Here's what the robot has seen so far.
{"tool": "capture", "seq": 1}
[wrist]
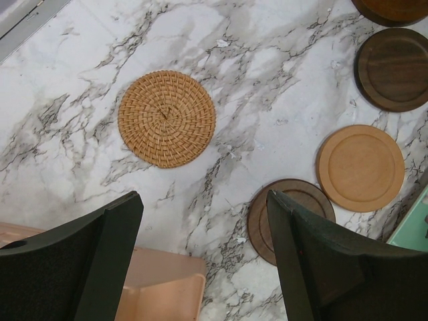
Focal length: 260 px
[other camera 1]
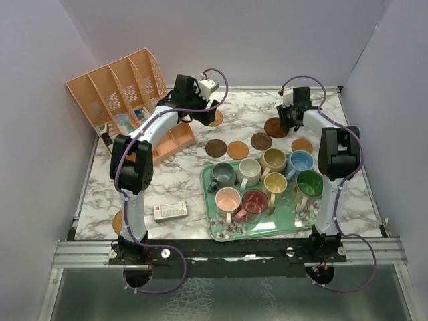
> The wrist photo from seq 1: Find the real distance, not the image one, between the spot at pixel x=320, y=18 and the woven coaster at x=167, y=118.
around 19.5 centimetres
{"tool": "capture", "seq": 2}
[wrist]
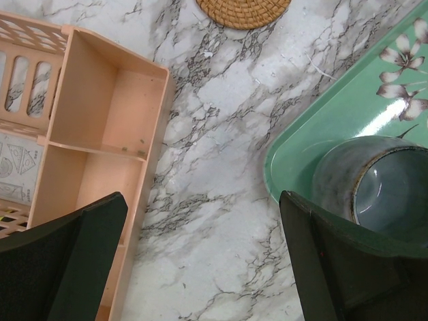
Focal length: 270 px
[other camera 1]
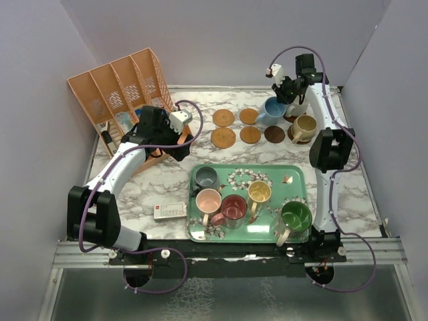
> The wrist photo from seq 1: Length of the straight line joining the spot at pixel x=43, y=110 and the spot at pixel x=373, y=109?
around 34.6 centimetres
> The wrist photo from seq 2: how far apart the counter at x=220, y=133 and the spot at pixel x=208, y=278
around 15.2 centimetres
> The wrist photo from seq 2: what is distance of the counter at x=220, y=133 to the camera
around 27.5 centimetres
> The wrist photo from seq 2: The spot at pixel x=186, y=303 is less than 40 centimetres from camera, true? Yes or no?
yes
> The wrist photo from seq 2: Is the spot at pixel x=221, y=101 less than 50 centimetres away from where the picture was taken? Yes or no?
yes
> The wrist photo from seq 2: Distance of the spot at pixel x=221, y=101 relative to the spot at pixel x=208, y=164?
around 6.5 centimetres
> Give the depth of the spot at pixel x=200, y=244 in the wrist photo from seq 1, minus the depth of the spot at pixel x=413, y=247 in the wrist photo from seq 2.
19.2 centimetres
